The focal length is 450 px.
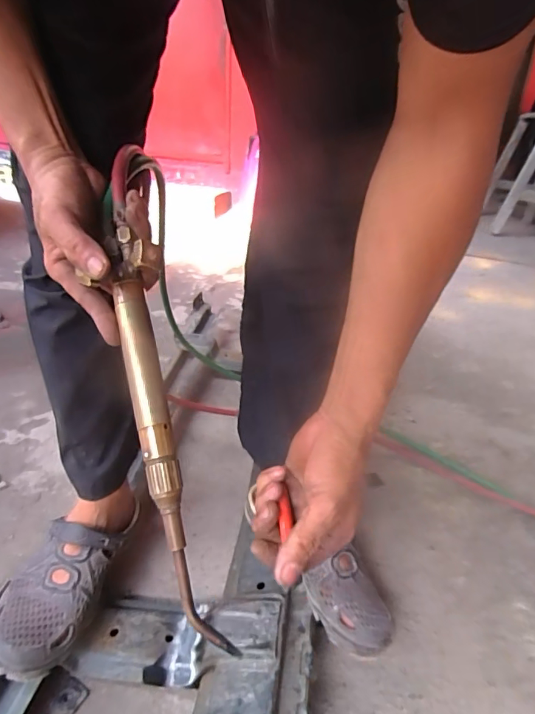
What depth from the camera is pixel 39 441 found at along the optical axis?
880 millimetres

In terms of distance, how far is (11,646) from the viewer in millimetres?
466

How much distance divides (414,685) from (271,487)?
38.4 centimetres

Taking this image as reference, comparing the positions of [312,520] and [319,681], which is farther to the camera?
[319,681]

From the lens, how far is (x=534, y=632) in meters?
0.61

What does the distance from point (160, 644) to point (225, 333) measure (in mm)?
1007

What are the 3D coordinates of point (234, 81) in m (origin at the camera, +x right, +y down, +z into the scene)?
(-0.176, -1.461, 2.381)

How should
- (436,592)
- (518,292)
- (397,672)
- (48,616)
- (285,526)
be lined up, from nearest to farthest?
(285,526) < (48,616) < (397,672) < (436,592) < (518,292)

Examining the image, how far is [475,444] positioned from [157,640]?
0.71 m

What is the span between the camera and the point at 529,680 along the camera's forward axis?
1.799 ft

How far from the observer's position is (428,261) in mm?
326

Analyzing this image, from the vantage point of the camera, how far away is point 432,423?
96.7 centimetres

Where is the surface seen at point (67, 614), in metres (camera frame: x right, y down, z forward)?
(-0.226, 0.291, 0.507)

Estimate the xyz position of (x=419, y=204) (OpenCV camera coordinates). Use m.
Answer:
(0.110, -0.110, 0.324)

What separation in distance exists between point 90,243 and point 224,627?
44.6cm

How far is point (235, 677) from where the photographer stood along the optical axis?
0.48m

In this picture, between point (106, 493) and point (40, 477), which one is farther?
point (40, 477)

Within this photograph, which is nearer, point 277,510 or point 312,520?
point 312,520

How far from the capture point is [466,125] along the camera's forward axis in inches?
11.57

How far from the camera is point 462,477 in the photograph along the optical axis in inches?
33.59

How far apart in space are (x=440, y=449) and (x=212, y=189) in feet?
6.70

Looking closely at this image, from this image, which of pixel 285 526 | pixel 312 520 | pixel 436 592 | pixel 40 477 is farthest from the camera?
pixel 40 477

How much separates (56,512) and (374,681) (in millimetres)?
539
